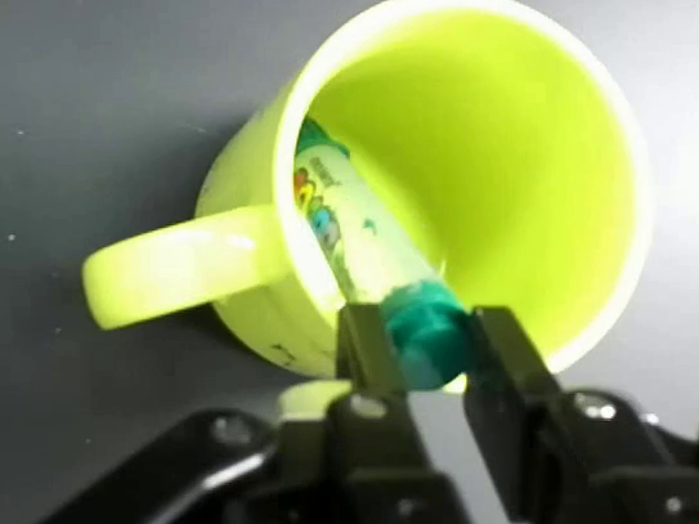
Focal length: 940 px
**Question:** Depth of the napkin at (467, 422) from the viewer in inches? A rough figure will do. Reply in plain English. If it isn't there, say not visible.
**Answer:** not visible

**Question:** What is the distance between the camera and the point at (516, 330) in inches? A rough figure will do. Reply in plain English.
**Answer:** Looking through the camera, the point at (516, 330) is about 6 in away.

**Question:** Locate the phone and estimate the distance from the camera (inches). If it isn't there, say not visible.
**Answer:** not visible

